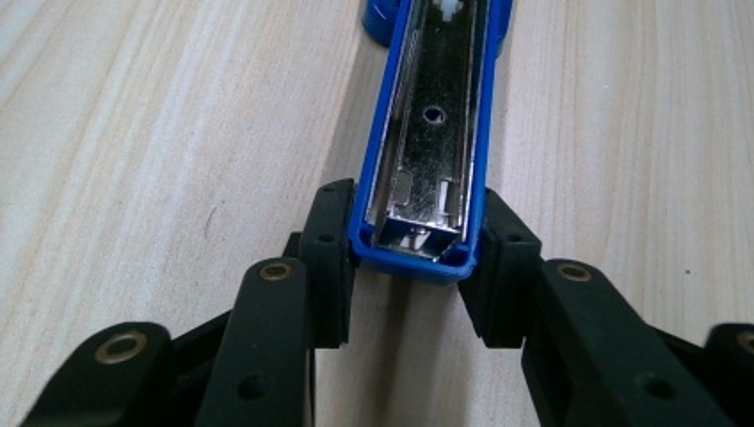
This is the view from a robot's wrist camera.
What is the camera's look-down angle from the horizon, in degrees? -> about 72 degrees
